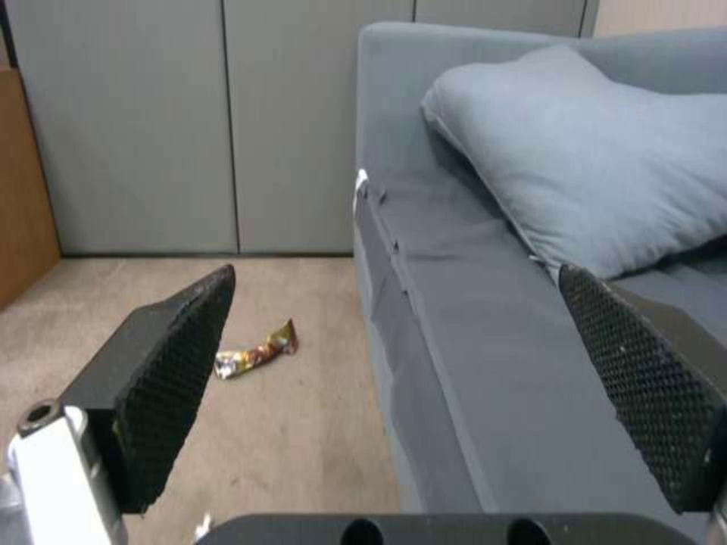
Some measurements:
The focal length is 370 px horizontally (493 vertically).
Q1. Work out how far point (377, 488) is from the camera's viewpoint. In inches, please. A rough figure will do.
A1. 25

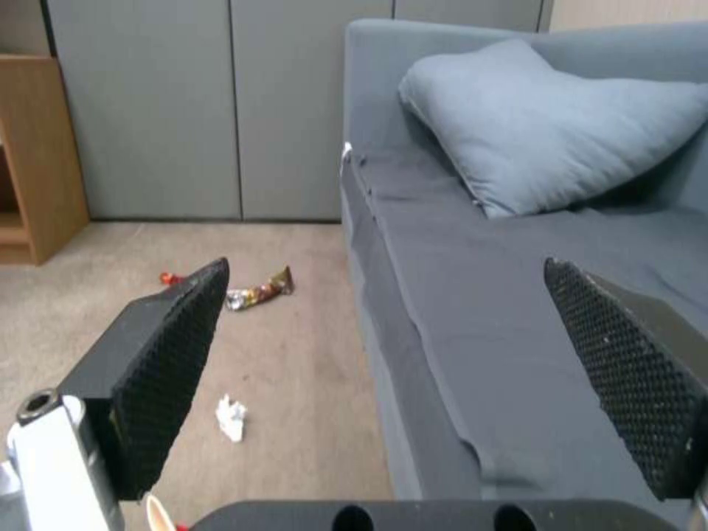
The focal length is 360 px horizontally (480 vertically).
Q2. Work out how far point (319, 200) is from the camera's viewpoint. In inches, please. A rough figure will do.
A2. 59

